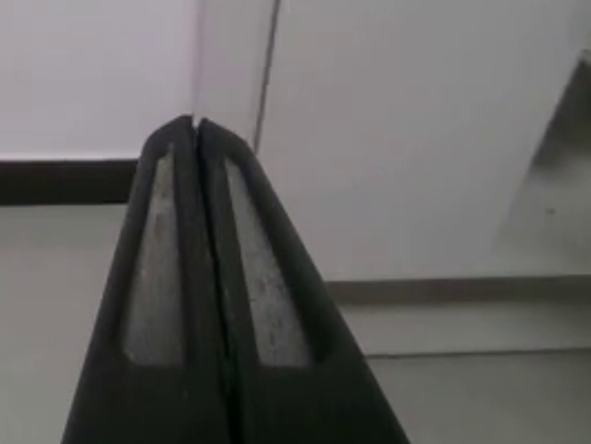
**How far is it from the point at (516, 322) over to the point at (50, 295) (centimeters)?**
51.9 centimetres

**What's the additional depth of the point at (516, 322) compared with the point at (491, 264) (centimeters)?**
12.2 centimetres

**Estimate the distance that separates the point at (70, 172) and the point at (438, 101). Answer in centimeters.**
44.0 centimetres

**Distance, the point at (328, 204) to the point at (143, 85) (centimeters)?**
27.8 centimetres

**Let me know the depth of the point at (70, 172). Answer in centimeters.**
82.0 centimetres

